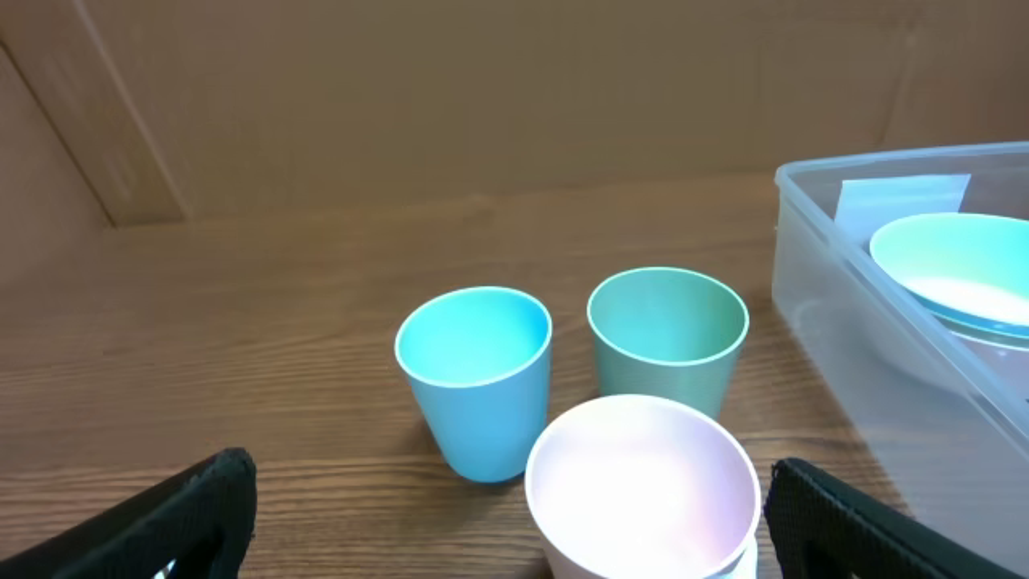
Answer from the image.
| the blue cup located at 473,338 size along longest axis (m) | 0.098 |
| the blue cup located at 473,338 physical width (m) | 0.066 |
